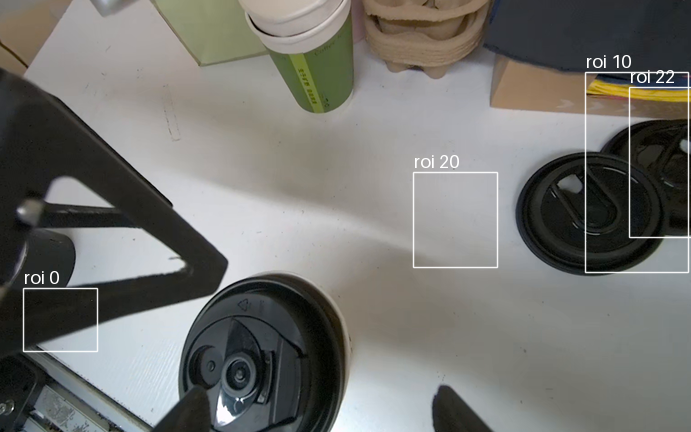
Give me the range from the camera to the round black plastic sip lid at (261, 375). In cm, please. The round black plastic sip lid at (261, 375) sits about 13.3 centimetres away.
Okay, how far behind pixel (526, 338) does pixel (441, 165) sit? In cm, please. Approximately 5.7 centimetres.
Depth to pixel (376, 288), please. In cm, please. 26.7 centimetres, roughly.
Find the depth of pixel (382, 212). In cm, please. Roughly 28.9 centimetres from the viewpoint.
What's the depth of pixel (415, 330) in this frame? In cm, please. Looks like 25.2 centimetres.
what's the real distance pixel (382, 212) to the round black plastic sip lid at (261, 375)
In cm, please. About 18.7 centimetres.
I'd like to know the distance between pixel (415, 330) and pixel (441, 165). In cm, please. My estimate is 14.2 centimetres.
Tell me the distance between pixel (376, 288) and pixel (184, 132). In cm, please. I get 28.7 centimetres.
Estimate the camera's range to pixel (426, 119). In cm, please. It's 31.4 centimetres away.
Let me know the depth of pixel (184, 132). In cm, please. 36.1 centimetres from the camera.
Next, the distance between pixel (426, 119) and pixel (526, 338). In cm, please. 20.0 centimetres
